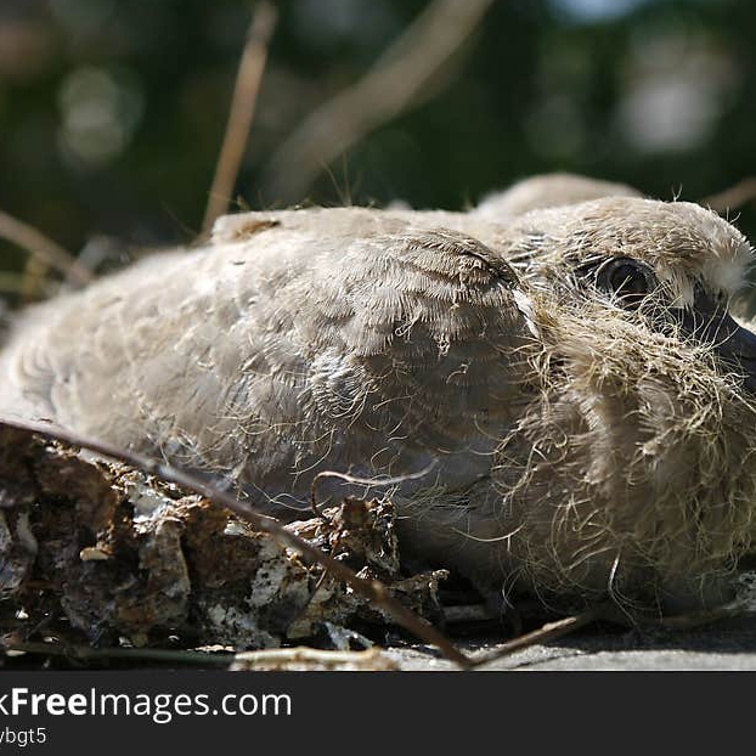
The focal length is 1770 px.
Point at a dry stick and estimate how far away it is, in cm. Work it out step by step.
Location: (241, 113)
Endpoints: (209, 232), (268, 4)
Size in the image = sqrt((268 - 209)^2 + (232 - 4)^2) = 236 px
Physical size ≈ 4.2 cm
Distance from the camera = focal length * physical size / size in the image = 1770 * 4.2 / 236 = 31.5 cm
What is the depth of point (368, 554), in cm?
20.2
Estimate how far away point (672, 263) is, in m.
0.23
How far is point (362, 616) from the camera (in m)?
0.20
